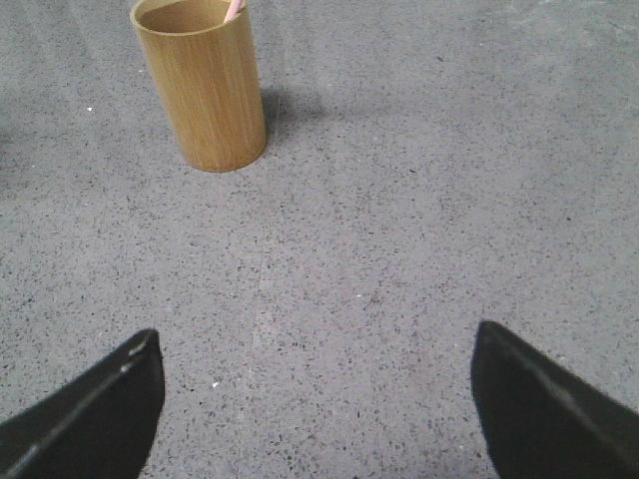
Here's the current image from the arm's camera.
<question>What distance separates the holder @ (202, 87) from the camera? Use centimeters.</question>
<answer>36.3 centimeters</answer>
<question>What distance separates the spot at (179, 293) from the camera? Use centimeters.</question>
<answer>35.5 centimeters</answer>
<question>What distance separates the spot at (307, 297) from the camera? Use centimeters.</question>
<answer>34.8 centimeters</answer>
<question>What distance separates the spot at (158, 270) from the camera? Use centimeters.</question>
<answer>36.9 centimeters</answer>
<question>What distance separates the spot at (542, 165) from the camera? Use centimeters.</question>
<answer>42.1 centimeters</answer>
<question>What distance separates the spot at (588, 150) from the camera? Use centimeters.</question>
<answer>43.1 centimeters</answer>
